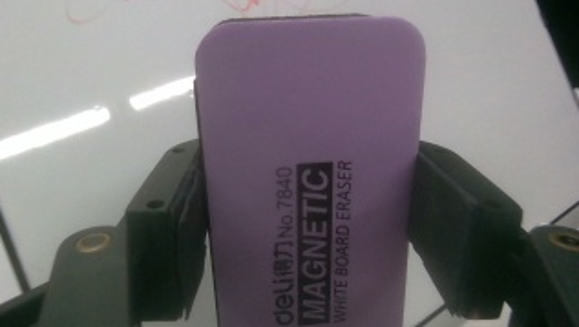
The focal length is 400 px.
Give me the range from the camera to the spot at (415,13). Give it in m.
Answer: Roughly 0.268 metres from the viewpoint.
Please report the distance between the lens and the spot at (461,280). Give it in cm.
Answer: About 7.5 centimetres from the camera.
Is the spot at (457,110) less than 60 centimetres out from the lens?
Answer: yep
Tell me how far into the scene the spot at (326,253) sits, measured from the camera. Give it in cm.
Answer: Somewhere near 9.0 centimetres.
